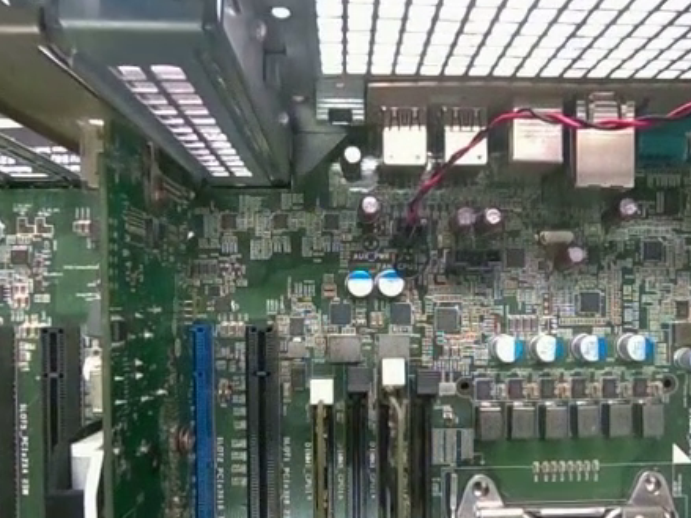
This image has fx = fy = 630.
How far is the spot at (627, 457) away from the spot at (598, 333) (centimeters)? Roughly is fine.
Around 4 cm, point to point.
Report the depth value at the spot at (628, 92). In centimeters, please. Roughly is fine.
Close to 17 cm.
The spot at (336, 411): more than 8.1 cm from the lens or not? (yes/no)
Yes
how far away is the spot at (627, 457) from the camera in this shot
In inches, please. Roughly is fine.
That's 8 in.
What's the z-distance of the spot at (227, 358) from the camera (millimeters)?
Roughly 194 mm from the viewpoint.
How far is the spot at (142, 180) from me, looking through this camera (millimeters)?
That's 144 mm.
